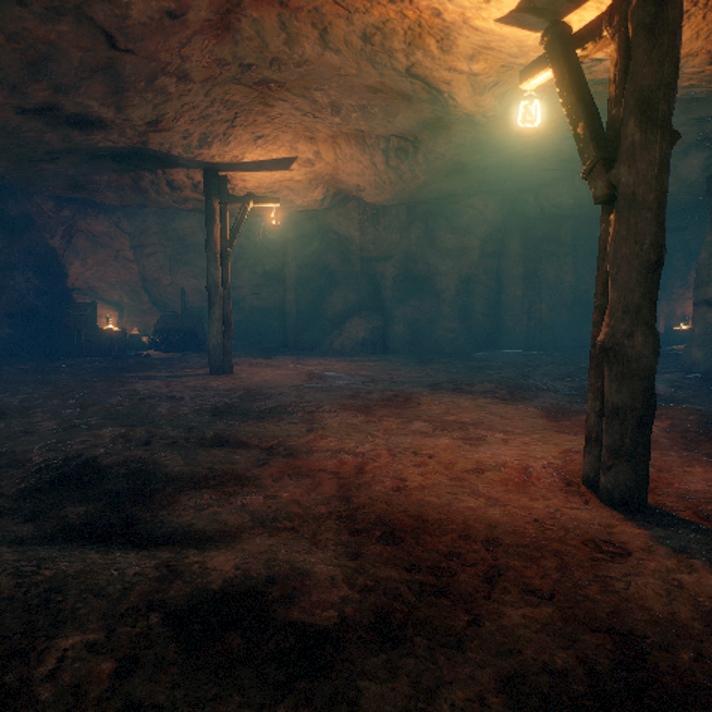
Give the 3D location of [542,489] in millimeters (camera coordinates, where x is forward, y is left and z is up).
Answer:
(4426, -1646, -1199)

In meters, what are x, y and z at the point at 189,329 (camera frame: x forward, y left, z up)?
(15.91, 5.72, 0.89)

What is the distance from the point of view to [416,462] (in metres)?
5.08

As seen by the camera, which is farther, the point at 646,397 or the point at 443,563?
the point at 646,397

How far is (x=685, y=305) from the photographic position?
21.4 m

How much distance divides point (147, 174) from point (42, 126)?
3.57 meters

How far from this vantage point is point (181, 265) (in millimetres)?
19095

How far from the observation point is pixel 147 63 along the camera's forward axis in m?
6.56

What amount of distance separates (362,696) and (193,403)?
6.44m

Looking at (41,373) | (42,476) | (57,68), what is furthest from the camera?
(41,373)

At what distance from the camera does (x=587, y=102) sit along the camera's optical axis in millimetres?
4348

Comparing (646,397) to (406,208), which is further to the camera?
(406,208)

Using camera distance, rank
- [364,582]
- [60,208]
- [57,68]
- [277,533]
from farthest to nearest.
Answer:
[60,208]
[57,68]
[277,533]
[364,582]

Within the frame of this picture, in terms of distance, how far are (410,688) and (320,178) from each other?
12.3m

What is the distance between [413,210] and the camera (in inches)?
604

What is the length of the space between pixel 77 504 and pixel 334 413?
3.72 metres

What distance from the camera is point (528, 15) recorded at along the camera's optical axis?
5134 mm

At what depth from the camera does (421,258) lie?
1637 centimetres

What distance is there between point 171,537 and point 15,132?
802cm

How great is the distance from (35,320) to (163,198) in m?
7.61

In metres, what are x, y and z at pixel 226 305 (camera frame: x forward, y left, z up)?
(11.08, 3.08, 1.18)

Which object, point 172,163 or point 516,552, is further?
point 172,163

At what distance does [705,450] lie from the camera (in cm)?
581
